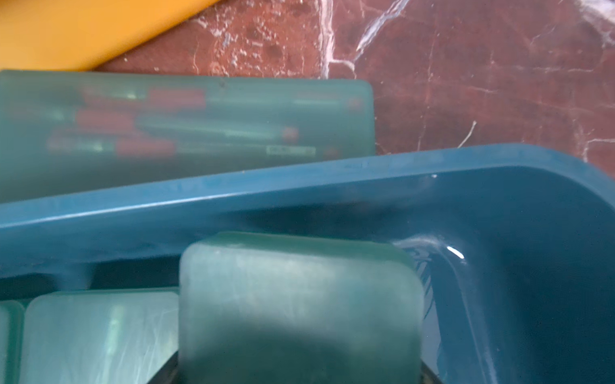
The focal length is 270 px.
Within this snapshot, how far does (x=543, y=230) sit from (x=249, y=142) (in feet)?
0.436

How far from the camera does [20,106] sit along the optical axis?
0.132m

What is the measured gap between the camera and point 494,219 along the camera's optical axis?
12.8 cm

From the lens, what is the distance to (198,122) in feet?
0.454

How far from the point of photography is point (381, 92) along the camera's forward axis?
0.181m

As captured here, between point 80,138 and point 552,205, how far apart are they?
8.24 inches

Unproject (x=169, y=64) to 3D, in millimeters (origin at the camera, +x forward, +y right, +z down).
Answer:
(172, -88, -75)

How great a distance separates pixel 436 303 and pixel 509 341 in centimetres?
3.8

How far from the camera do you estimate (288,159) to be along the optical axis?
0.456 feet

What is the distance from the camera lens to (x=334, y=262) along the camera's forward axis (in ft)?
0.231

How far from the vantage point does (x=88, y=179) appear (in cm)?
12.9

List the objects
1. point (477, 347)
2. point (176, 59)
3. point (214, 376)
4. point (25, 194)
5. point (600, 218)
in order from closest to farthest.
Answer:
1. point (214, 376)
2. point (600, 218)
3. point (25, 194)
4. point (477, 347)
5. point (176, 59)

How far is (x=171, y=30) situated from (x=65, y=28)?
0.063 metres

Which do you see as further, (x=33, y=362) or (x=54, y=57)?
(x=54, y=57)

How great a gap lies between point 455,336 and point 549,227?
7.1 centimetres

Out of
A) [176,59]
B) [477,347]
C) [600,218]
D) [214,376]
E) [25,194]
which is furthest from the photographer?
[176,59]

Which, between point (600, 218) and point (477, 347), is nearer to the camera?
point (600, 218)

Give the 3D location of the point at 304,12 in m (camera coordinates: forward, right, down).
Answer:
(0.188, -0.003, -0.111)

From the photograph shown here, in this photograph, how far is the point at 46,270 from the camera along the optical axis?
125mm

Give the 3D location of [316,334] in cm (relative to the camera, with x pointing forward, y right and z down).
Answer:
(6.8, 0.2, 3.4)

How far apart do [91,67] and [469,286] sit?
0.245 metres

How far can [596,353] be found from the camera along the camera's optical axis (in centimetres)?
11.1

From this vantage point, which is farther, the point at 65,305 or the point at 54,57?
the point at 54,57
